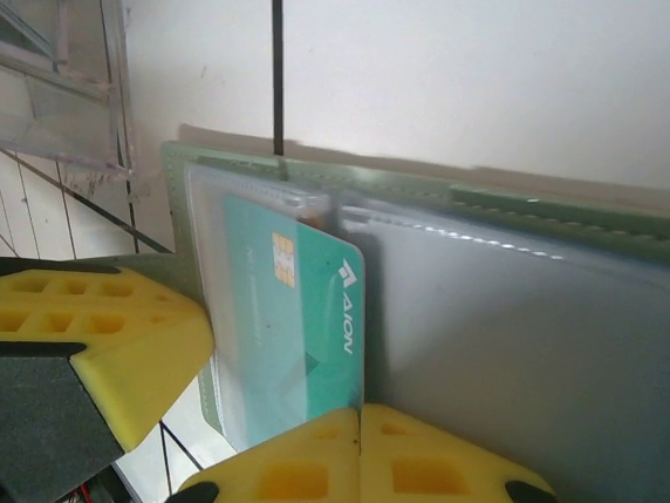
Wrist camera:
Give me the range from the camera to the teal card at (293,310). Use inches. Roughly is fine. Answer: 4
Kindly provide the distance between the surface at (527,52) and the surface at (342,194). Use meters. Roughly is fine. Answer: 0.04
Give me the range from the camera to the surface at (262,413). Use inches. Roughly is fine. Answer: 5
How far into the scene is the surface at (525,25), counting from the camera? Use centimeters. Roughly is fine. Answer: 6
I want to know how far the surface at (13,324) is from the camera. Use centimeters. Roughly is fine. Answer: 13
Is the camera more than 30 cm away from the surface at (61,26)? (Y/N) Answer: N.
